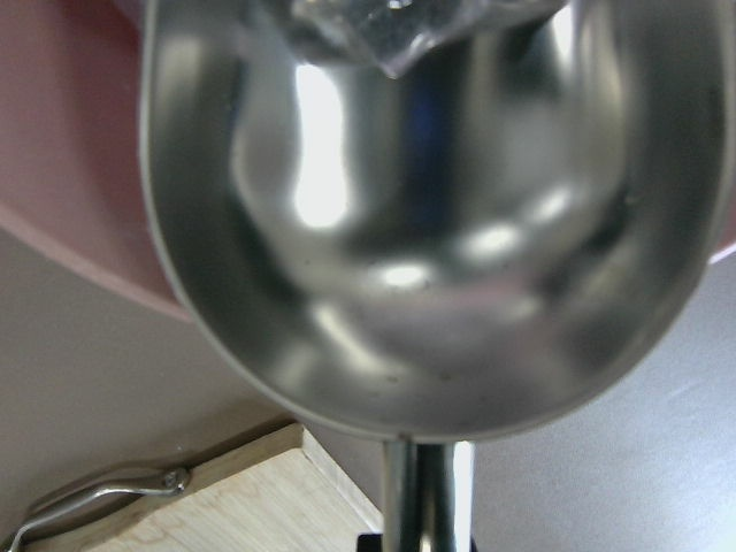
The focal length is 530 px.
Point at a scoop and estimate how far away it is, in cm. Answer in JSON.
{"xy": [432, 255], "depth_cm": 11.1}
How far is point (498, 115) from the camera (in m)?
0.108
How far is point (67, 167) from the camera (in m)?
0.098
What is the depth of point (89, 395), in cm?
23.1
